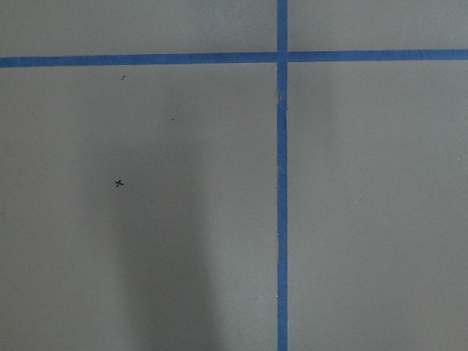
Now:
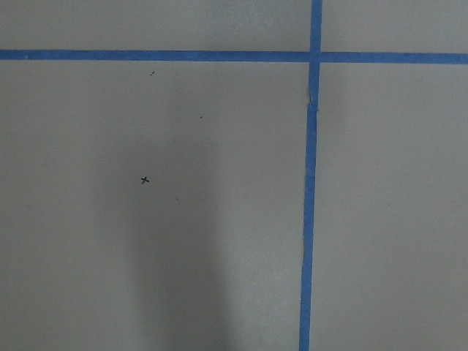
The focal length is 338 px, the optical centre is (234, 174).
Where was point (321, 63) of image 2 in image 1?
[288, 63]
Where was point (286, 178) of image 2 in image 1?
[258, 177]
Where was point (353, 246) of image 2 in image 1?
[327, 241]
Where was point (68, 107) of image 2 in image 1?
[40, 113]
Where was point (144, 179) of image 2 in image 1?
[118, 182]
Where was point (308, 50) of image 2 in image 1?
[276, 50]
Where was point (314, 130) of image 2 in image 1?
[284, 129]
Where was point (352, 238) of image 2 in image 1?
[325, 234]
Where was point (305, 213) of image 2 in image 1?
[278, 210]
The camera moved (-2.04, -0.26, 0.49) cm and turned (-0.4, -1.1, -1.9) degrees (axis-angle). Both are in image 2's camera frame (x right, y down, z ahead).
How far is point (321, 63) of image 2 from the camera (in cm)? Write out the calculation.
In image 1: (288, 63)
Lens distortion: small
With the camera's turn undone = (288, 63) rotated by (0.4, 1.1, 1.9) degrees = (299, 62)
Parallax in x = 299 - 321 = -22 px
Pixels from centre = 299 - 234 = 65 px
Depth = (focal length · move right - pixels from centre · move ahead) / parallax = (338 · (-2.04) - 65 · 0.49) / (-22) = (-689.52 - 31.85) / (-22) = -721.37 / (-22) = 32.8 cm
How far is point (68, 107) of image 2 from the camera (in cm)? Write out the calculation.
In image 1: (40, 113)
Lens distortion: small
With the camera's turn undone = (40, 113) rotated by (0.4, 1.1, 1.9) degrees = (50, 105)
Parallax in x = 50 - 68 = -18 px
Pixels from centre = 50 - 234 = -184 px
Depth = (focal length · move right - pixels from centre · move ahead) / parallax = (338 · (-2.04) - (-184) · 0.49) / (-18) = (-689.52 - (-90.16)) / (-18) = -599.36 / (-18) = 33.3 cm
